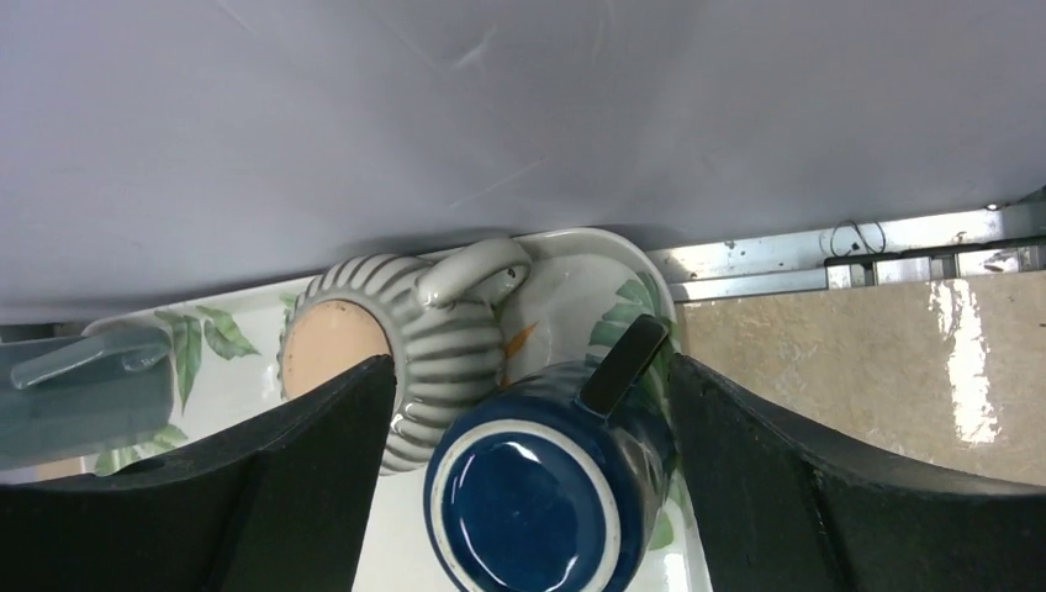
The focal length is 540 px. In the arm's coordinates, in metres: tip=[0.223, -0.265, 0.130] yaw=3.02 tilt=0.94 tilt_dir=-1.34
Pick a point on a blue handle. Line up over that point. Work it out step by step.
Blue handle: pixel (140, 344)
Going straight down, the gripper lands at: (578, 383)
Offset right in the picture ≈ -0.299 m
Offset up in the picture ≈ 0.009 m
Picture right, in the arm's axes = (cos(yaw), sin(yaw)) = (cos(3.02), sin(3.02)) = (-0.993, 0.121)
Picture up, in the arm's axes = (-sin(yaw), cos(yaw)) = (-0.121, -0.993)
Move = offset right × picture right + offset up × picture up = -0.299 × (-0.993, 0.121) + 0.009 × (-0.121, -0.993) = (0.296, -0.045) m
Goal = tip + move = (0.223, -0.265) + (0.296, -0.045) = (0.519, -0.310) m
Length of the move = √(0.296² + (-0.045)²) = 0.299 m
Already lined up (within 0.02 m)? 0.299 ≥ 0.02, so no
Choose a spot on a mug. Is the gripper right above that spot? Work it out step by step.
Mug: pixel (405, 307)
Going straight down, the gripper lands at: (578, 383)
Offset right in the picture ≈ -0.071 m
Offset up in the picture ≈ 0.028 m
Picture right, in the arm's axes = (cos(yaw), sin(yaw)) = (cos(3.02), sin(3.02)) = (-0.993, 0.121)
Picture up, in the arm's axes = (-sin(yaw), cos(yaw)) = (-0.121, -0.993)
Move = offset right × picture right + offset up × picture up = -0.071 × (-0.993, 0.121) + 0.028 × (-0.121, -0.993) = (0.067, -0.036) m
Goal = tip + move = (0.223, -0.265) + (0.067, -0.036) = (0.290, -0.301) m
Length of the move = √(0.067² + (-0.036)²) = 0.076 m
Lined up (within 0.02 m)? 0.076 ≥ 0.02, so no
